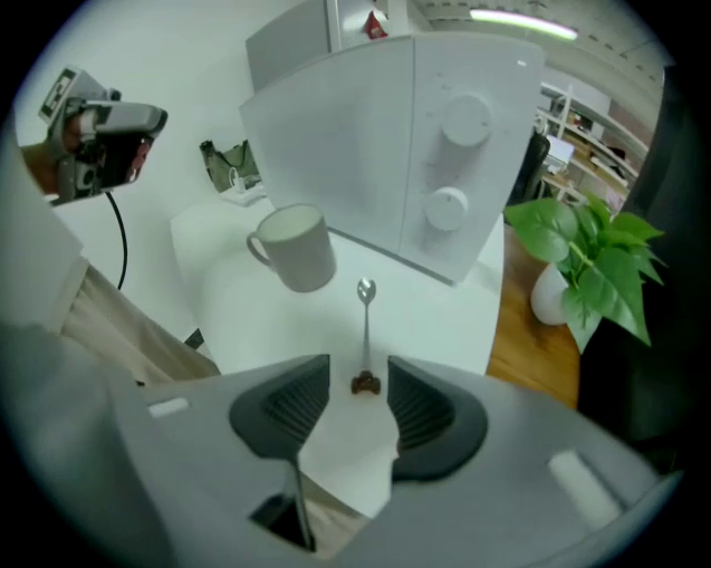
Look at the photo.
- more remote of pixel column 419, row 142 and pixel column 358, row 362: pixel column 358, row 362
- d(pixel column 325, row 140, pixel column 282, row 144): 103 millimetres
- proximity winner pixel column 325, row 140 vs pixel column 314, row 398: pixel column 314, row 398
